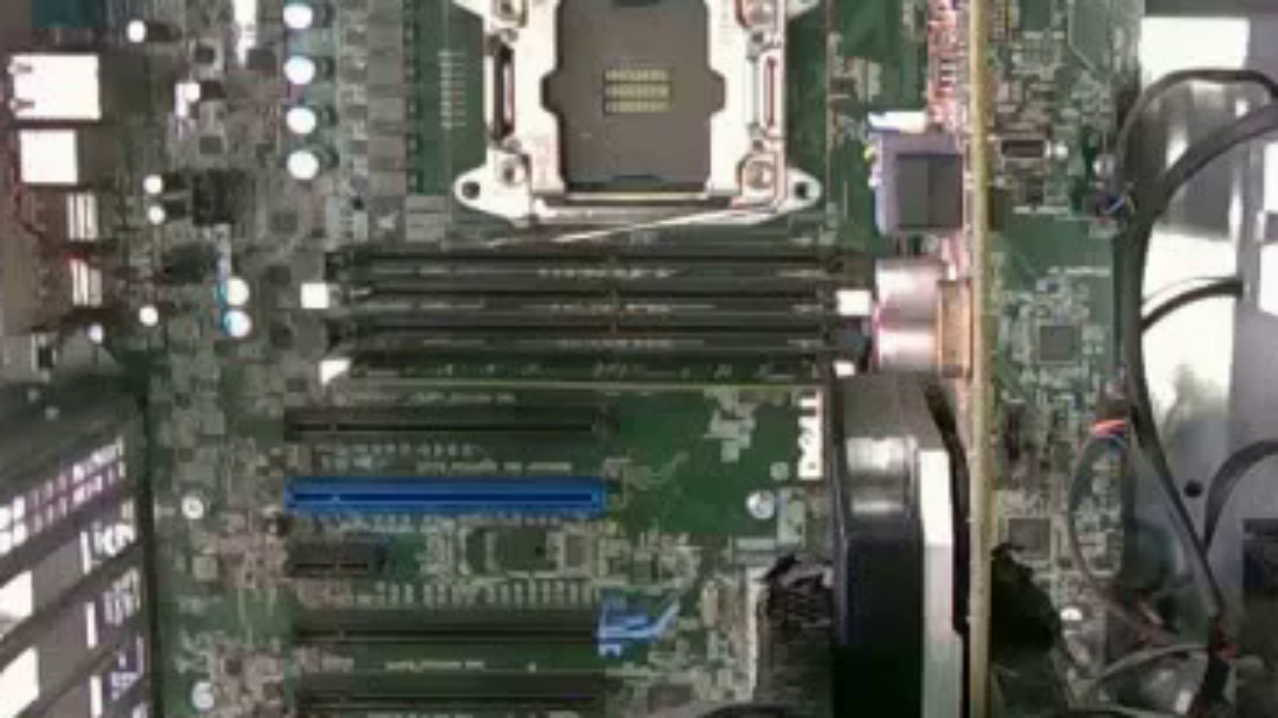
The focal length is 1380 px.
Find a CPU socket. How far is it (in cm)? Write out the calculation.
Location: (639, 71)
Edges: (484, 89), (786, 89)
Span in the image = 786 - 484 = 302 px
Real span ≈ 8.8 cm
Depth = focal length · real span / span in the image = 1380 · 8.8 / 302 = 40.2 cm
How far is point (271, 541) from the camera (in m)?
0.415
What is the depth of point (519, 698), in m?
0.421
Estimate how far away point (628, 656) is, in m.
0.420
